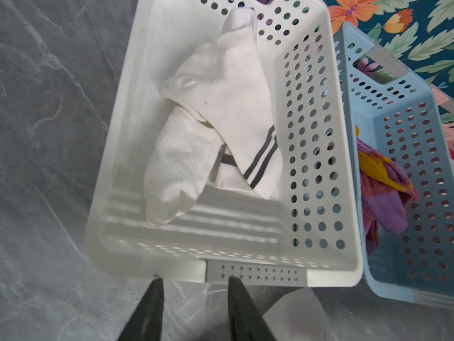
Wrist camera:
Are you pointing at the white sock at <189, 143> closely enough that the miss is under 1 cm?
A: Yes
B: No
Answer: B
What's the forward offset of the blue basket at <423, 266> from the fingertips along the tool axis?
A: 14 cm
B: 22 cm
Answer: A
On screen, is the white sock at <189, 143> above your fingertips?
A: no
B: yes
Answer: B
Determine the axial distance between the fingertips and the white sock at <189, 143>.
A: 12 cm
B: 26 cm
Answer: A
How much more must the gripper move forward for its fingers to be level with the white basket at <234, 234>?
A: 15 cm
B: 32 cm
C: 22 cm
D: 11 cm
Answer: D
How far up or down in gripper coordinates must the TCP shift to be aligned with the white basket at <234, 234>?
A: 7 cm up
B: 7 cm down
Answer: B
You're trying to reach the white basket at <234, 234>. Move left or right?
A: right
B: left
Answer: A
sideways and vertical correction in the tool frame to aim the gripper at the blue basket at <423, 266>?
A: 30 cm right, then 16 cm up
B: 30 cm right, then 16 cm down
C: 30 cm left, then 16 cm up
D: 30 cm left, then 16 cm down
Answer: B
